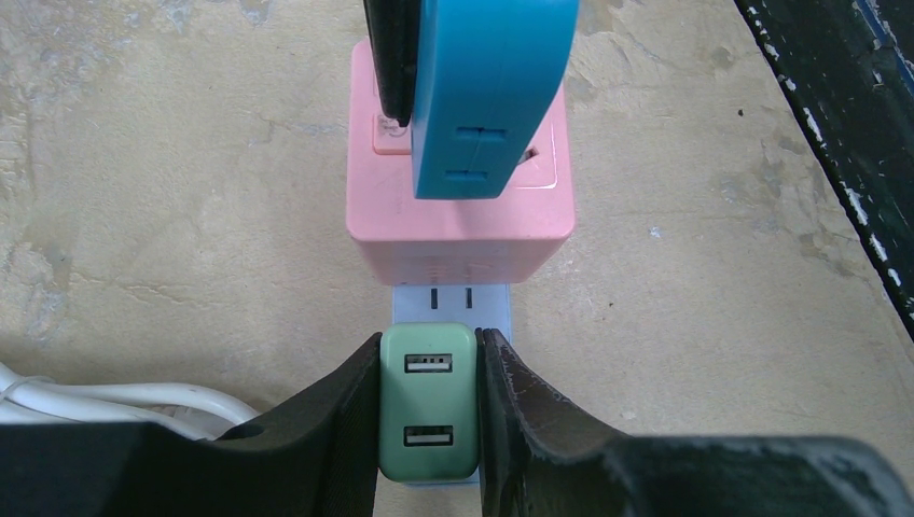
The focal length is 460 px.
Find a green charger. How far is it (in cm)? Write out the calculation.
Location: (427, 415)
Edge pixels: (428, 323), (428, 480)
Size in the image = 480 - 323 = 157 px
Physical size: about 3.9 cm
Distance = focal length * physical size / size in the image = 460 * 3.9 / 157 = 11.4 cm
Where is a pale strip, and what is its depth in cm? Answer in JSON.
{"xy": [451, 302], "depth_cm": 16.8}
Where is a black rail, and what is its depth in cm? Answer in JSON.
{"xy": [841, 108], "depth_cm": 23.3}
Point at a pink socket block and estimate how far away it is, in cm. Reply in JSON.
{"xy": [461, 221], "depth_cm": 11.6}
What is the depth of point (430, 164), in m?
0.074
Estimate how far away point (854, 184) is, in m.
0.223
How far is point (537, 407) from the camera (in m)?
0.085
